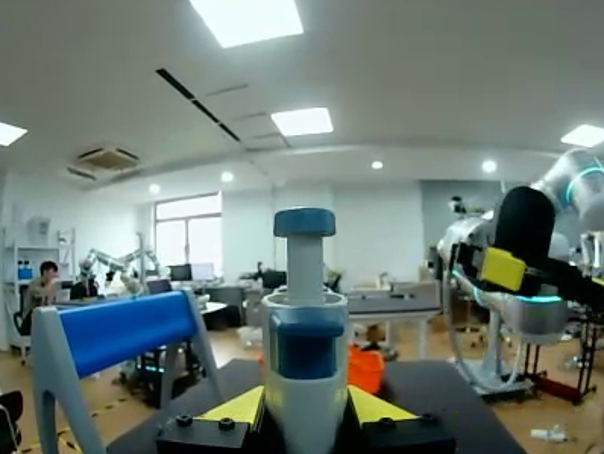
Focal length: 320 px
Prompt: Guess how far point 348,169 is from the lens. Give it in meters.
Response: Roughly 5.040 m from the viewpoint.

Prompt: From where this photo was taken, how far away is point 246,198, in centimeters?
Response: The depth is 588.4 cm.

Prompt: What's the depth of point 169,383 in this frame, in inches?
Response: Point 169,383 sits about 19.0 in away.

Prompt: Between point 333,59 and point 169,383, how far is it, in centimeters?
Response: Around 253.4 cm.

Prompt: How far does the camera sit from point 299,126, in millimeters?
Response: Its depth is about 3569 mm.

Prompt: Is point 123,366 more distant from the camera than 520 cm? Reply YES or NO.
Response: NO

